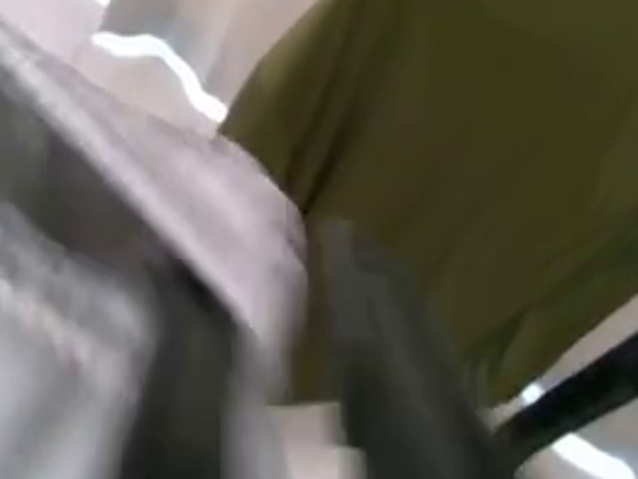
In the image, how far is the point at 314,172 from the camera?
19.57 inches

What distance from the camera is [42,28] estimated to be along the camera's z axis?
1600 millimetres

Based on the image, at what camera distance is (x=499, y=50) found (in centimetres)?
46.9

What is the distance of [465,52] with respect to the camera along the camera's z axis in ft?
1.514

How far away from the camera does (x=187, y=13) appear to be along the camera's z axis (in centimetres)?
165.4

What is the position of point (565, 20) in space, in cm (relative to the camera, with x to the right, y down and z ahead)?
(13.5, -12.2, 46.5)

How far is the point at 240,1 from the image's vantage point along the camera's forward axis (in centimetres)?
155.4

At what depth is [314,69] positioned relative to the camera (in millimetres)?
430

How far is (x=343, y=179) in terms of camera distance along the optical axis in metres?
0.509

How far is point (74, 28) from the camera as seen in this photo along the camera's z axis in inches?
64.83

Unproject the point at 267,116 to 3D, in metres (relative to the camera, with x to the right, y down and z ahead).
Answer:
(-0.030, -0.070, 0.449)
